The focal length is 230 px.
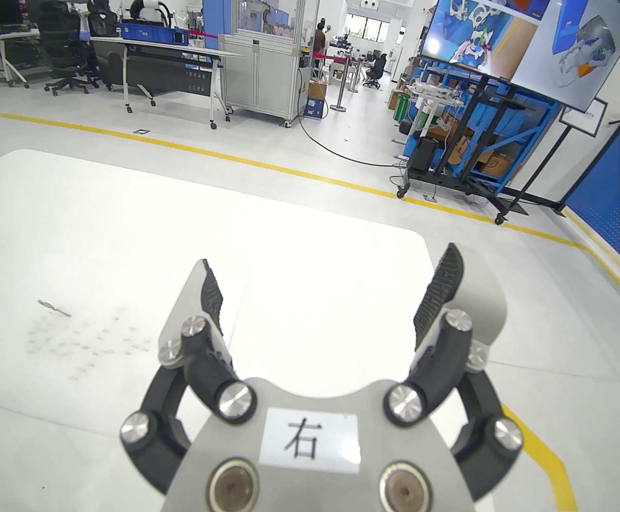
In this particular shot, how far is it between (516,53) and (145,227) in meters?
2.357

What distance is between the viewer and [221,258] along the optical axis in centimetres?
36.8

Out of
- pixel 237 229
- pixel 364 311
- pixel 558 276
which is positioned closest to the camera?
pixel 364 311

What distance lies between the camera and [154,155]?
194.3cm

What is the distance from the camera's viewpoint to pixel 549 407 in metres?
0.919

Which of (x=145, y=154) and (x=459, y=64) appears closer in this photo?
(x=459, y=64)

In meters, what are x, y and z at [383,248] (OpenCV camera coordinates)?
(0.137, 0.015, 0.456)

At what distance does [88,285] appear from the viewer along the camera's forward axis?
0.953 feet

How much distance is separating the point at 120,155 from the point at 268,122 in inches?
69.91

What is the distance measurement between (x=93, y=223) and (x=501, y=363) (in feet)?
5.158

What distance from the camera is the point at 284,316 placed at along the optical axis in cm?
31.5

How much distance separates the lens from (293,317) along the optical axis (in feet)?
1.043

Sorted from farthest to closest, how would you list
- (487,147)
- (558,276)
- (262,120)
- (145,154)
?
1. (262,120)
2. (487,147)
3. (145,154)
4. (558,276)

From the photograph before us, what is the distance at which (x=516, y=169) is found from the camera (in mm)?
2336

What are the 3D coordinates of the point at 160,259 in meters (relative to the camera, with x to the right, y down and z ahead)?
(-0.237, 0.029, 0.344)

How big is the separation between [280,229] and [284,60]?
3.042 metres

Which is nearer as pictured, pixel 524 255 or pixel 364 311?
pixel 364 311

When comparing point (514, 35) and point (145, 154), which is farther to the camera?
point (145, 154)

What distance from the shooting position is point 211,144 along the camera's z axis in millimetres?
2279

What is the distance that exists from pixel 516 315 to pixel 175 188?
175.5cm

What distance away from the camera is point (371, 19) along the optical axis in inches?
204.92

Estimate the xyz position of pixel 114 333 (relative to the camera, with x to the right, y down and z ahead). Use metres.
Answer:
(-0.241, 0.112, 0.256)

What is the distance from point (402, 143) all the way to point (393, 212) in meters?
1.950
